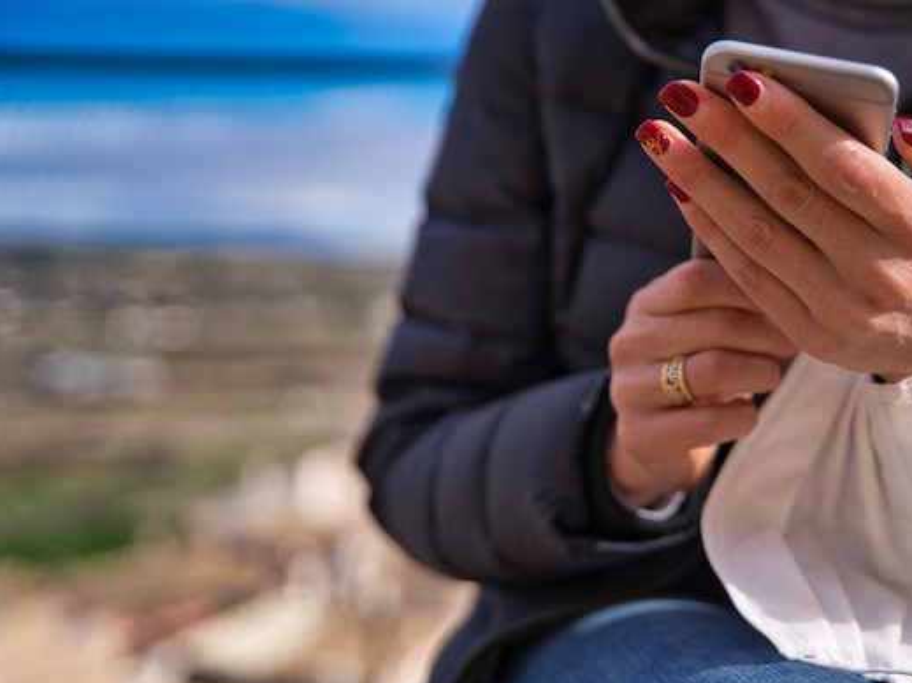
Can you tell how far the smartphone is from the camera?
~0.637 m
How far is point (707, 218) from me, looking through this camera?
~0.678 m
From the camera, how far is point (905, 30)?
~0.833 m
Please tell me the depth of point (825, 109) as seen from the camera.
~0.644 m
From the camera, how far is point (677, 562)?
~0.836 m
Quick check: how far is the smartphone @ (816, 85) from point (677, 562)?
~0.267 m
